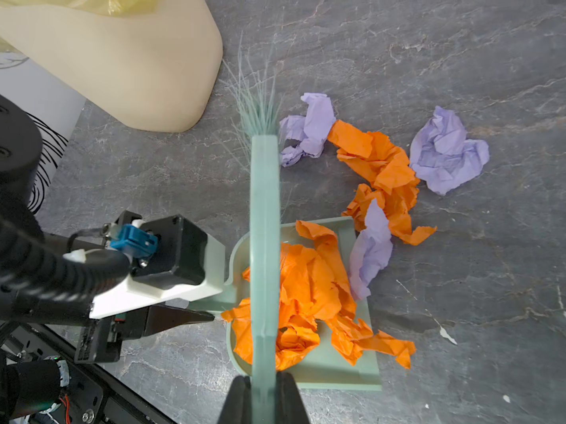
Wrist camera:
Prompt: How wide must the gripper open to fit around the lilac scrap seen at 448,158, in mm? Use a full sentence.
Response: Side to side, the width of the lilac scrap seen at 448,158 is about 66 mm.

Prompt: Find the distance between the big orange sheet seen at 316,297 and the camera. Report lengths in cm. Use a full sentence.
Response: The z-distance from the camera to the big orange sheet seen at 316,297 is 23.1 cm.

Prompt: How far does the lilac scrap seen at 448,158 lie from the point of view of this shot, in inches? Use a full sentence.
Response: The lilac scrap seen at 448,158 is at a depth of 10.2 in.

